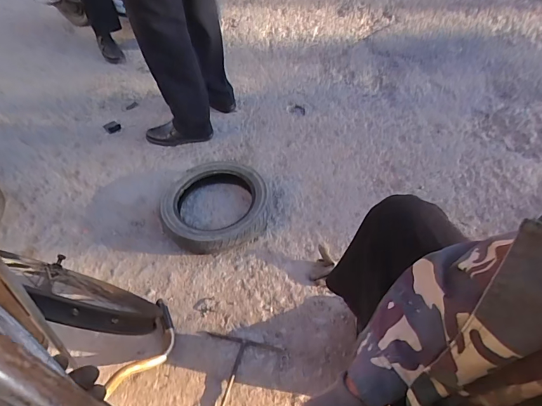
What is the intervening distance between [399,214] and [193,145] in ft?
3.489

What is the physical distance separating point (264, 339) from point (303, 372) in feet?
0.414

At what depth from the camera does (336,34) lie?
7.880 feet

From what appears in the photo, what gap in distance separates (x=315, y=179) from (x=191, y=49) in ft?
2.126

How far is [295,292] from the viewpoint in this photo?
1.025 metres

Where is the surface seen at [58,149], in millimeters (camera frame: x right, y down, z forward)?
(-887, -223, 1508)

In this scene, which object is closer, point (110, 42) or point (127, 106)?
point (127, 106)

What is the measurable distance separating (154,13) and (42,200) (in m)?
0.777

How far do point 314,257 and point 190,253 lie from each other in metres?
0.392

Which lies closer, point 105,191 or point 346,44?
point 105,191

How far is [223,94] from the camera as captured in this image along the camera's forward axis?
154.7 centimetres

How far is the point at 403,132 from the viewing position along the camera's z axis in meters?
1.537

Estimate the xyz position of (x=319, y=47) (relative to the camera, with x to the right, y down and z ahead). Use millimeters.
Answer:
(298, -954, 2225)

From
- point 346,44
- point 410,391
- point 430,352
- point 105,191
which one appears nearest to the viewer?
point 410,391

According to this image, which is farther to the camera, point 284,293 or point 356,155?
point 356,155

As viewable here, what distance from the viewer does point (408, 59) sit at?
2.106 metres

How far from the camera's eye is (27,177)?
1.427 metres

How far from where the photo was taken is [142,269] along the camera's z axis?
109.8 centimetres

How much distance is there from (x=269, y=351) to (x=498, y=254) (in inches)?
25.33

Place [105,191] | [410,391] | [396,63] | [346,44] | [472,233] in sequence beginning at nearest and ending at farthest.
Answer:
1. [410,391]
2. [472,233]
3. [105,191]
4. [396,63]
5. [346,44]

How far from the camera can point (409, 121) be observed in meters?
1.602

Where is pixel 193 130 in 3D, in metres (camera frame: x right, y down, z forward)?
(-0.317, -0.297, 1.477)

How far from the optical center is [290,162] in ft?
4.575
